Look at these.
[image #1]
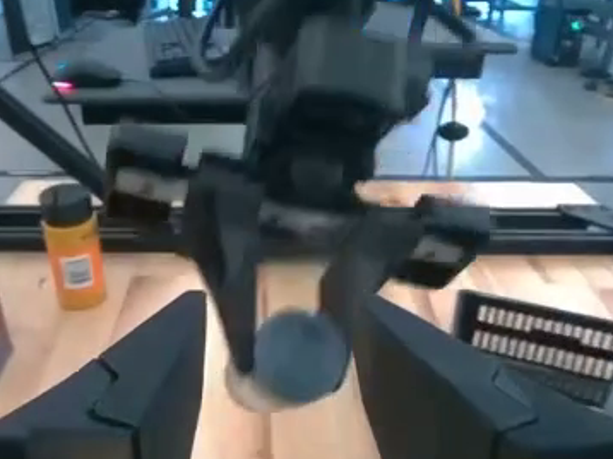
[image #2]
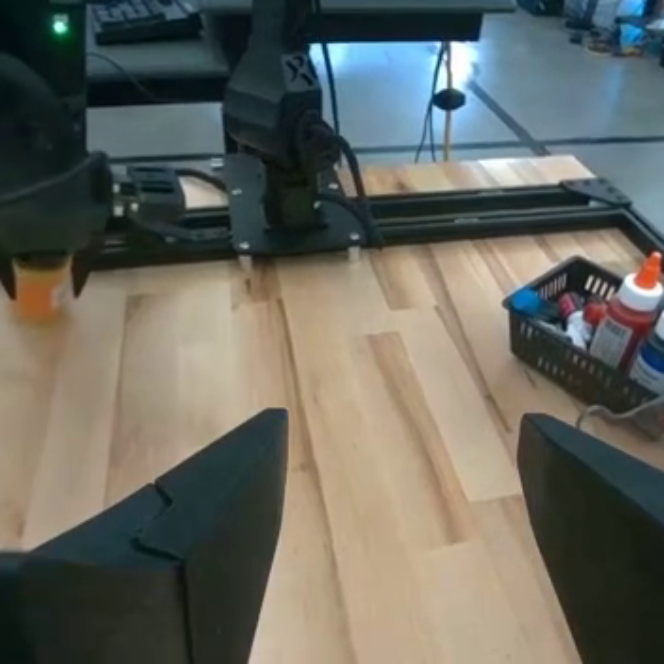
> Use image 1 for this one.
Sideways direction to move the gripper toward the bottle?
Left
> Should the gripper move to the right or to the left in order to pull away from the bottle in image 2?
Left
